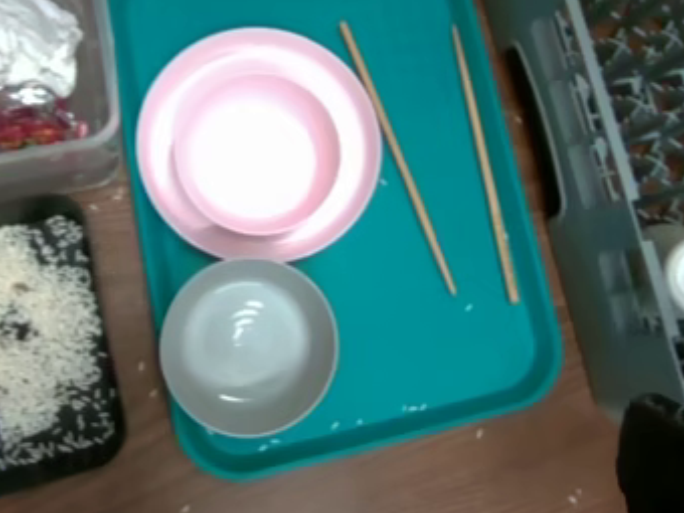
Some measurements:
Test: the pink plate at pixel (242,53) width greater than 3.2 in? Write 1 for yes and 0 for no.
1

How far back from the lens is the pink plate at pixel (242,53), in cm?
Around 51.5 cm.

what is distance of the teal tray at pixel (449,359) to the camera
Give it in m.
Around 0.513 m.

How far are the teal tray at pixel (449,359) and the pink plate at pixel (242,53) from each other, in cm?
Around 29.0 cm.

